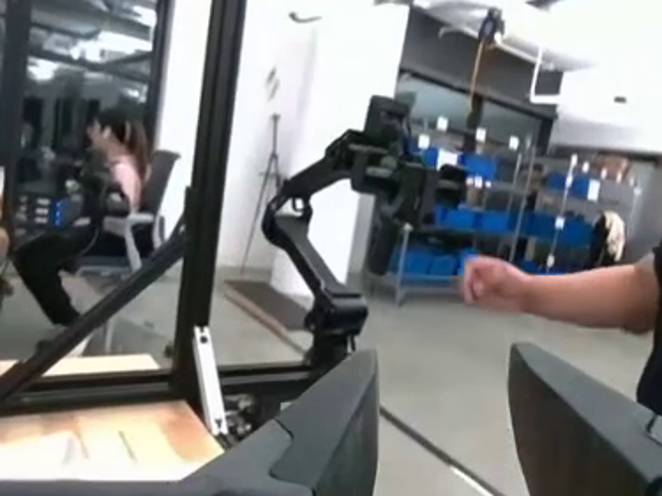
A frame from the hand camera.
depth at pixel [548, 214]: 5.86 m
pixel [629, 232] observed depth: 5.47 m
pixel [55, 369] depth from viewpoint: 0.87 m
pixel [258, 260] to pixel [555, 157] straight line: 3.23 m
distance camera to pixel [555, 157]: 5.84 m
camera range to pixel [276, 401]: 0.97 m
